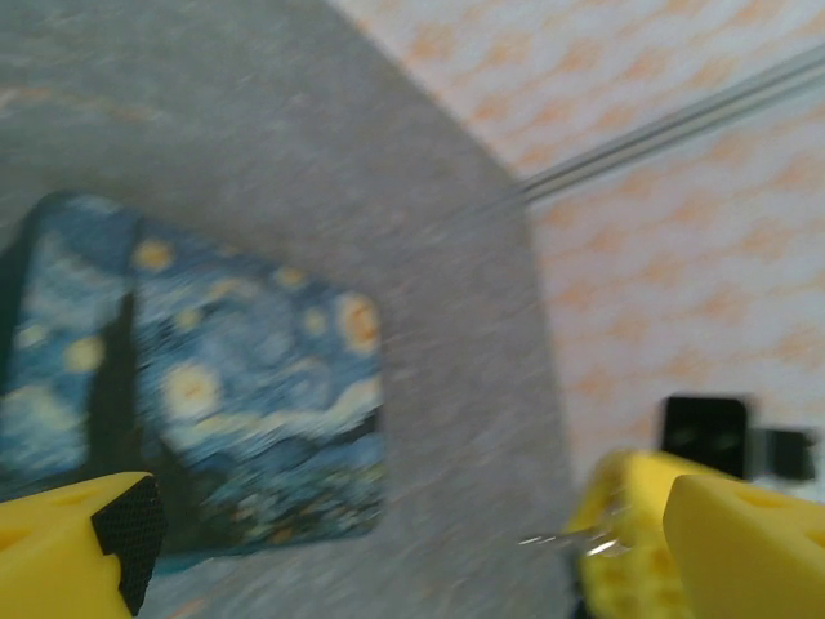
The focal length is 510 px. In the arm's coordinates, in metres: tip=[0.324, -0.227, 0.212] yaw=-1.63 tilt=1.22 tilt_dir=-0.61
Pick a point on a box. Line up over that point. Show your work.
Box: pixel (194, 374)
Where the gripper would land: (7, 539)
Gap right in the image: about 0.021 m
Gap up in the image: about 0.057 m
Image right, in the arm's axes = (cos(yaw), sin(yaw)) = (cos(-1.63), sin(-1.63)) = (-0.059, -0.998)
Image up, in the arm's axes = (-sin(yaw), cos(yaw)) = (0.998, -0.059)
Move = gap right * image right + gap up * image up = 0.021 * (-0.059, -0.998) + 0.057 * (0.998, -0.059) = (0.056, -0.024) m
Goal = tip + move = (0.324, -0.227) + (0.056, -0.024) = (0.380, -0.251) m
Length of the move = sqrt(0.056^2 + (-0.024)^2) = 0.061 m
Lined up already (within 0.02 m)? 0.061 >= 0.02, so no
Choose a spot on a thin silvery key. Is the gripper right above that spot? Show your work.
Thin silvery key: pixel (567, 543)
Where the gripper would land: (7, 539)
Gap right in the image: about 0.107 m
Gap up in the image: about -0.004 m
Image right, in the arm's axes = (cos(yaw), sin(yaw)) = (cos(-1.63), sin(-1.63)) = (-0.059, -0.998)
Image up, in the arm's axes = (-sin(yaw), cos(yaw)) = (0.998, -0.059)
Move = gap right * image right + gap up * image up = 0.107 * (-0.059, -0.998) + (-0.004) * (0.998, -0.059) = (-0.010, -0.107) m
Goal = tip + move = (0.324, -0.227) + (-0.010, -0.107) = (0.314, -0.334) m
Length of the move = sqrt((-0.010)^2 + (-0.107)^2) = 0.107 m
Lined up (within 0.02 m)? 0.107 >= 0.02, so no
